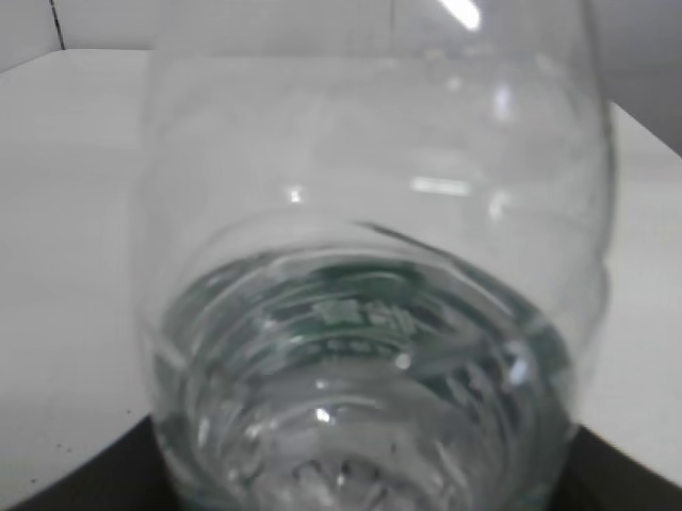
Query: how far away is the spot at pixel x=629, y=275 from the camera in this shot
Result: Its depth is about 0.205 m.
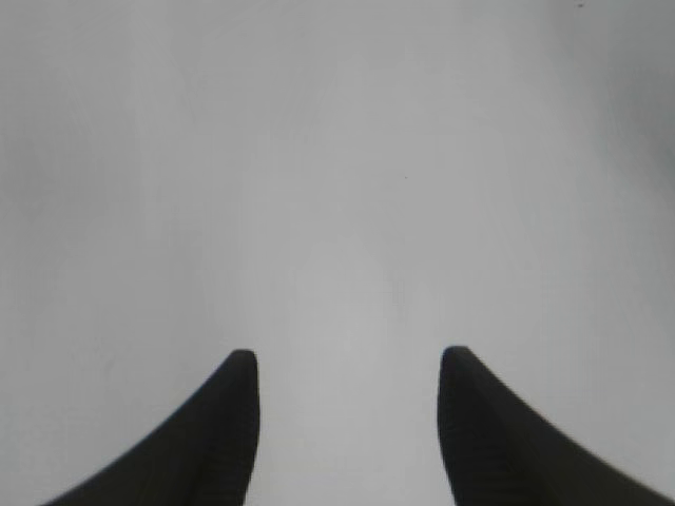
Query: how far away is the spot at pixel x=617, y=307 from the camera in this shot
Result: Its depth is about 0.293 m.
